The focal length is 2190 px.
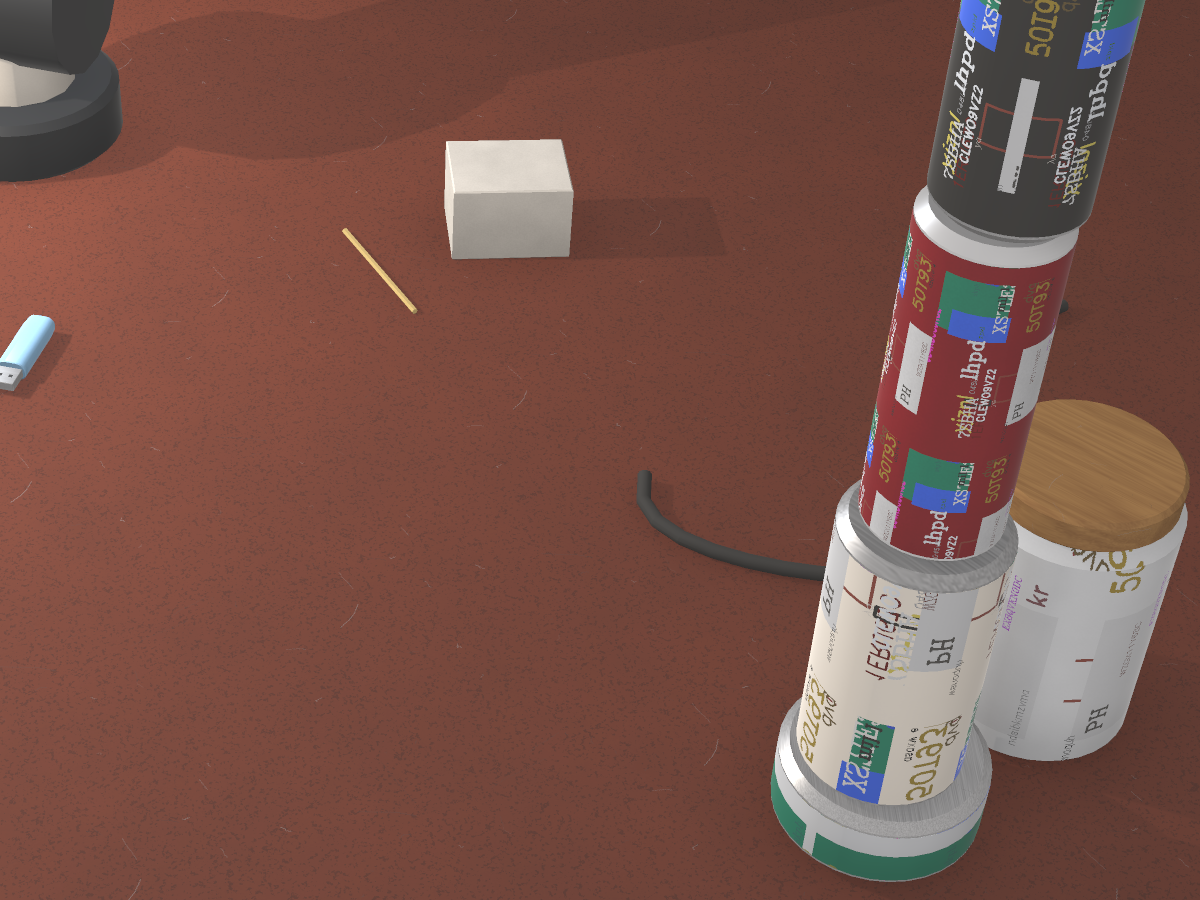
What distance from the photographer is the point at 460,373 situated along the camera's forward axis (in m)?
1.086

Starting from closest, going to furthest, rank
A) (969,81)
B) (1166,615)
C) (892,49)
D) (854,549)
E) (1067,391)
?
(969,81) → (854,549) → (1166,615) → (1067,391) → (892,49)

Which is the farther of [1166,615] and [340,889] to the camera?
[1166,615]

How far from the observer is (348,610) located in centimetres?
95.4

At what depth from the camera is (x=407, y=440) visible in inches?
41.11

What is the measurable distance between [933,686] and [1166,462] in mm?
143

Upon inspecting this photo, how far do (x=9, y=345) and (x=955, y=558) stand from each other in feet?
1.693

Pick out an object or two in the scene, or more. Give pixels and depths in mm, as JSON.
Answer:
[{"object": "can", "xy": [897, 663], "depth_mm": 789}]

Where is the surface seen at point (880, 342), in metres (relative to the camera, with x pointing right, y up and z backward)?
(0.144, 0.055, -1.129)

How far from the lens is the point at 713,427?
42.01 inches

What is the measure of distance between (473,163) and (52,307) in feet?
0.751

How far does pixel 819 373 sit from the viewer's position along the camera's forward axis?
1.105 meters

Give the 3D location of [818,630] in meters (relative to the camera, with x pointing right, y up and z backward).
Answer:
(0.081, -0.067, -0.818)

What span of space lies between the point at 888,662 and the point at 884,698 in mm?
18

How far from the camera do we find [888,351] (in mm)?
737

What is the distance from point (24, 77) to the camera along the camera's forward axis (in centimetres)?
117.1

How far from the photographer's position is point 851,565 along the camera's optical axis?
778 mm

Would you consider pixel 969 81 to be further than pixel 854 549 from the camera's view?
No
